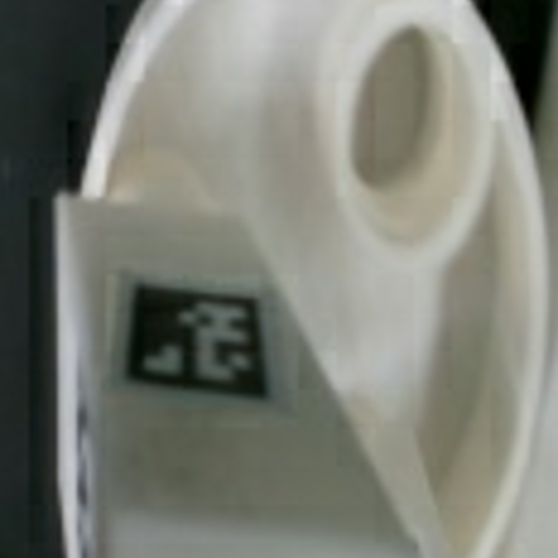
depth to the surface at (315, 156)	177 millimetres
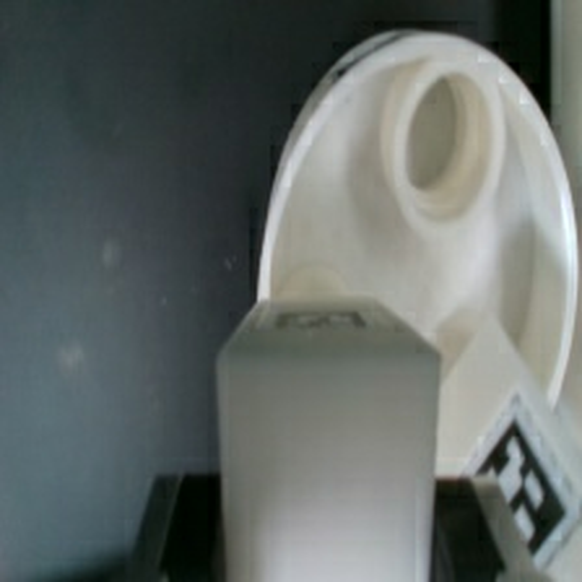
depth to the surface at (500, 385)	129 millimetres
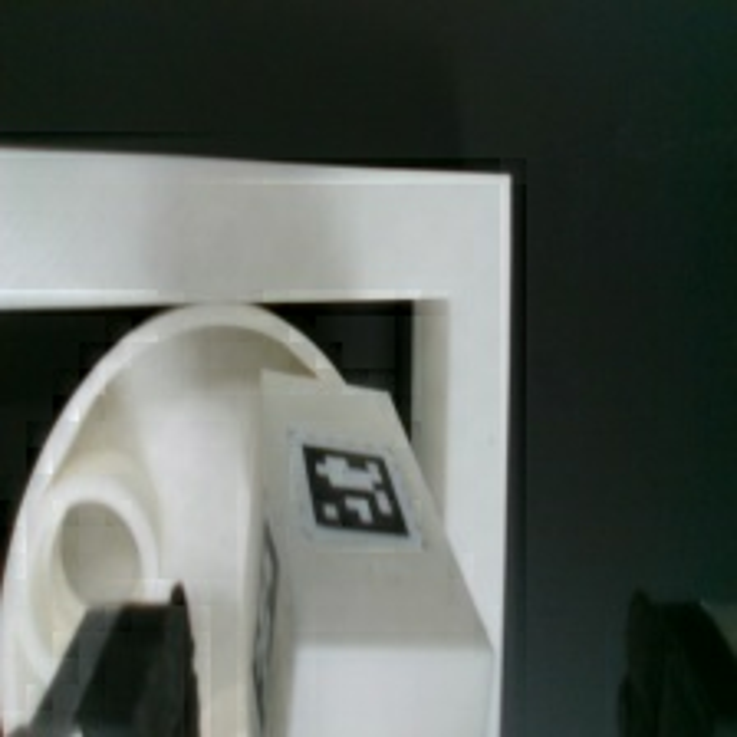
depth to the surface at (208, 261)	129 millimetres
